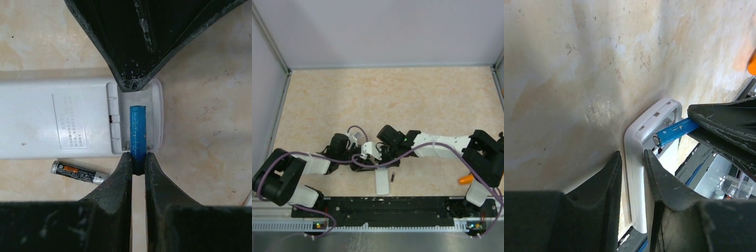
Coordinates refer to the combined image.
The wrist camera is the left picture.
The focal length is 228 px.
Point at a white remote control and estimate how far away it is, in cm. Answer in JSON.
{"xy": [29, 126], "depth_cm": 14.7}
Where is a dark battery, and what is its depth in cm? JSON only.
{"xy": [79, 172], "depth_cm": 16.9}
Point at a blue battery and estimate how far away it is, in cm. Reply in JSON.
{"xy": [137, 128], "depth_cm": 13.9}
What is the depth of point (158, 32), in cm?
9.9
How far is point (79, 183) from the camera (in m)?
0.181
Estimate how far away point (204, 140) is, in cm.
16.9
